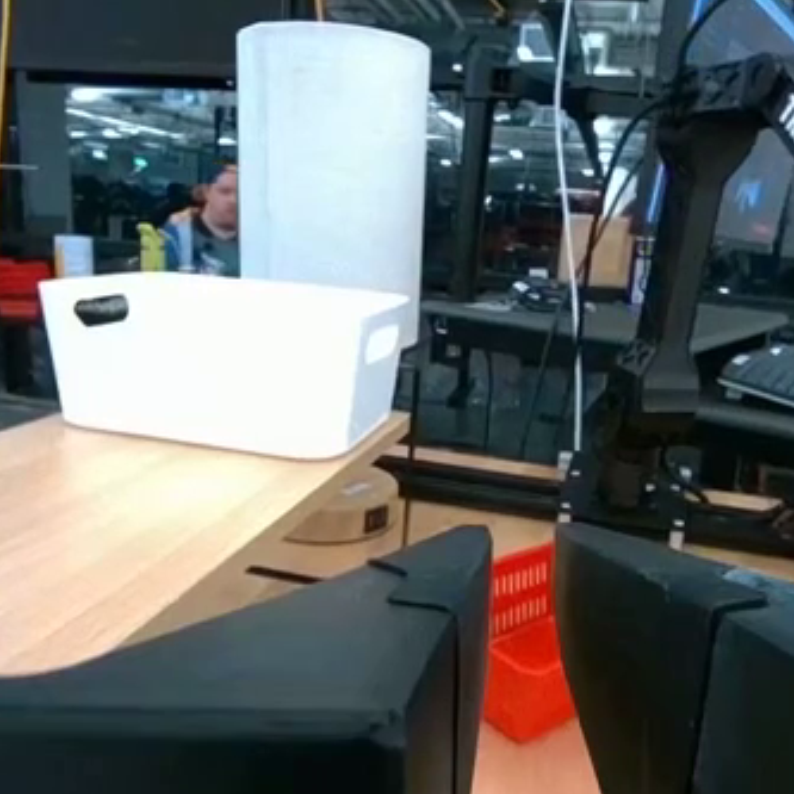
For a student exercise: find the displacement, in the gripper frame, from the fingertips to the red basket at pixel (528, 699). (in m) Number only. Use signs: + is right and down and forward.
+0.032, +0.242, +0.270

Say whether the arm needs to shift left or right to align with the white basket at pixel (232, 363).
left

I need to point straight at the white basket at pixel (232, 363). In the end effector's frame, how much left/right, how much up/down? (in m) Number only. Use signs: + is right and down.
-0.135, +0.056

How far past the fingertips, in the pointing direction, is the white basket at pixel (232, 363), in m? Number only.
0.322

